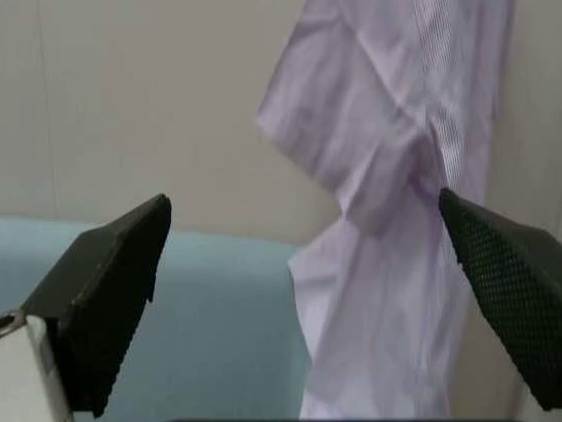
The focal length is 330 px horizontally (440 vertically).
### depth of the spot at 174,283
The depth is 69.1 centimetres.

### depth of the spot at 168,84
The depth is 67.7 centimetres.

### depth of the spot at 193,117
The depth is 68.9 centimetres.

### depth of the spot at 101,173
The depth is 70.1 centimetres.

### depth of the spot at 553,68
The depth is 70.6 centimetres.

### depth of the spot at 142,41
The depth is 66.4 centimetres.

